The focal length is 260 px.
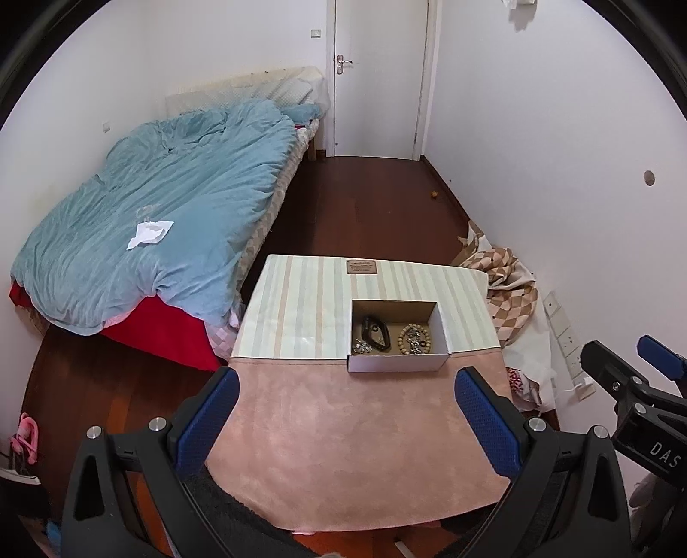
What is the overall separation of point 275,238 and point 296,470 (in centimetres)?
129.1

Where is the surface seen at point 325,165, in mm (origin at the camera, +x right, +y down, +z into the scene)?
(-183, -1132, 2189)

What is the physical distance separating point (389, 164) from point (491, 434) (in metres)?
2.558

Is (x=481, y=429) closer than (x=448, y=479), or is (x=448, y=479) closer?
(x=481, y=429)

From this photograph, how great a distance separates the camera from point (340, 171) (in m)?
2.112

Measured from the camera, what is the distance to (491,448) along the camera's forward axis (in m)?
0.071

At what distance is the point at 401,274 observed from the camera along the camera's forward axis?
64.9 centimetres

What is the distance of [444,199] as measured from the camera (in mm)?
1852

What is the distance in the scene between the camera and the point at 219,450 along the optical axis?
0.357m

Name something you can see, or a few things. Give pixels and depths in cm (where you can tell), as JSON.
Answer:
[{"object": "open cardboard box", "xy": [397, 364], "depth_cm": 44.5}, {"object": "blue duvet", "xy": [163, 215]}, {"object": "white door", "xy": [378, 77], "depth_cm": 173.8}, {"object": "wooden bead bracelet", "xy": [406, 339]}, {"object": "black band", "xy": [377, 334]}]

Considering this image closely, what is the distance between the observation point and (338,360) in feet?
1.609

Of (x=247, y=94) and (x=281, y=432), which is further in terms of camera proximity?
(x=247, y=94)

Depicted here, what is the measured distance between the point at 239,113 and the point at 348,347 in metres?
1.815

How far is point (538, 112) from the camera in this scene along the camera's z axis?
0.694 metres

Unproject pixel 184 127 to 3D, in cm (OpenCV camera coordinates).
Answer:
(-118.1, -119.9, 138.6)

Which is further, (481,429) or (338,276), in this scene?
(338,276)

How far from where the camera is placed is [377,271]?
65.5 cm

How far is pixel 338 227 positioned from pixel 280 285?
0.992 meters
